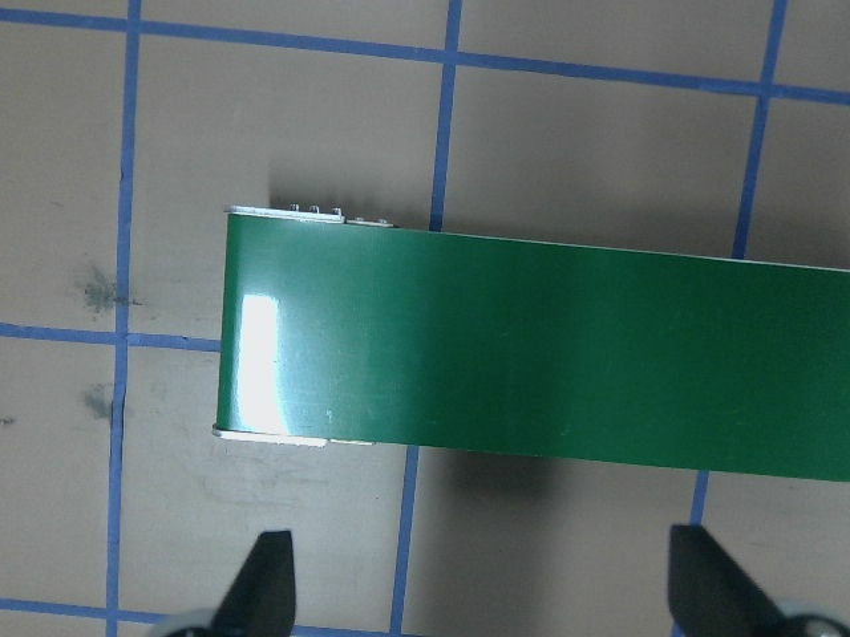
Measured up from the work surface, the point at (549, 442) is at 7.2 cm.
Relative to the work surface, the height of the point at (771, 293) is 7.0 cm.
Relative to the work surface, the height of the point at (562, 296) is 7.0 cm.
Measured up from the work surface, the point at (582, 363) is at 7.1 cm.
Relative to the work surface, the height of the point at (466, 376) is 7.1 cm.
